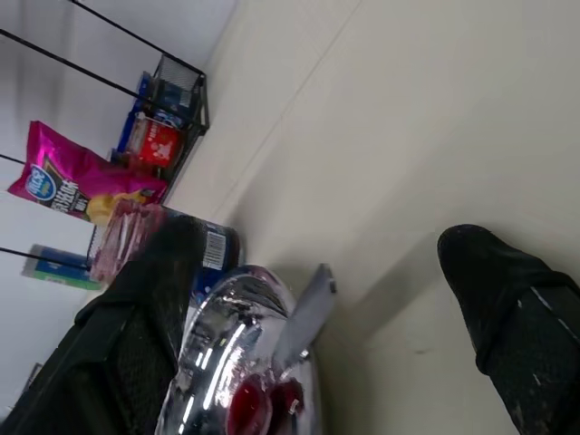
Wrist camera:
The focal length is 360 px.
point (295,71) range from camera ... 27.4 cm
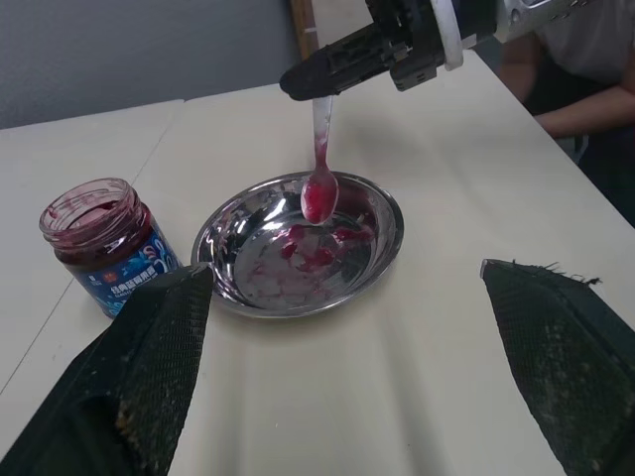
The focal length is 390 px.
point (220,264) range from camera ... 26.7 cm
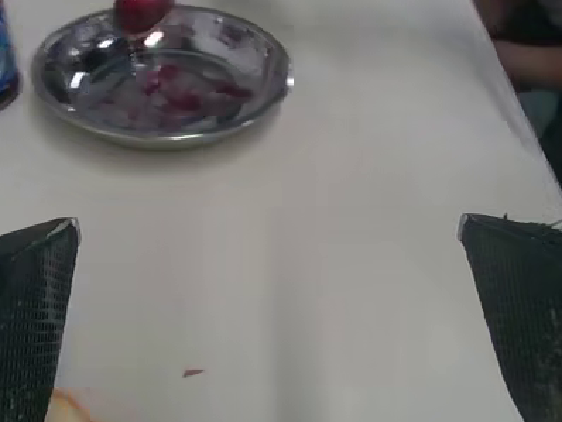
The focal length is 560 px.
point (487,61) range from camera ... 38.7 cm
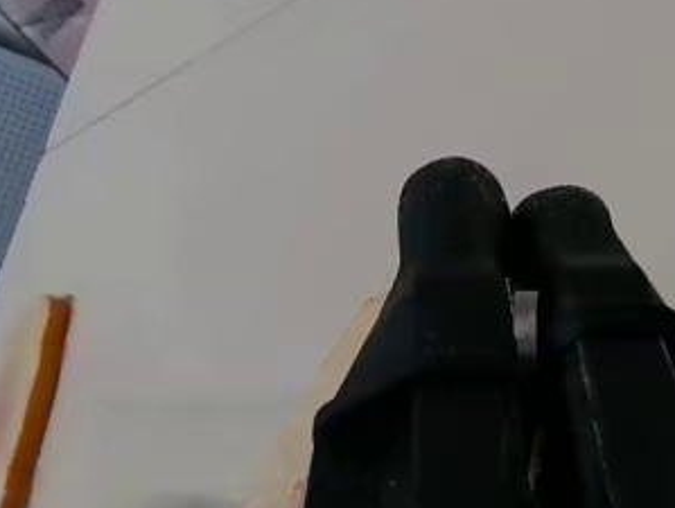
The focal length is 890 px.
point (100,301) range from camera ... 47.0 cm
